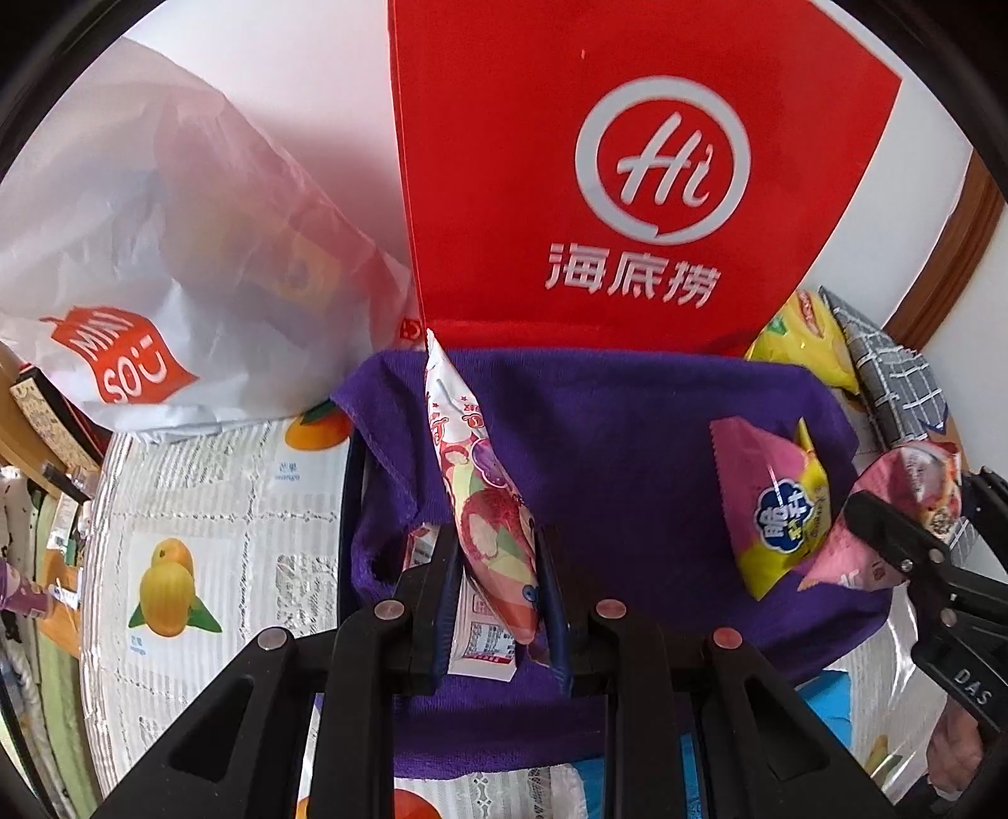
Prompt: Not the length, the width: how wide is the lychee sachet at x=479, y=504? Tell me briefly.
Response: 1.8 cm

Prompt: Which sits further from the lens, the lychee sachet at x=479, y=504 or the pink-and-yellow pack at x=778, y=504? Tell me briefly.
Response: Farther: the pink-and-yellow pack

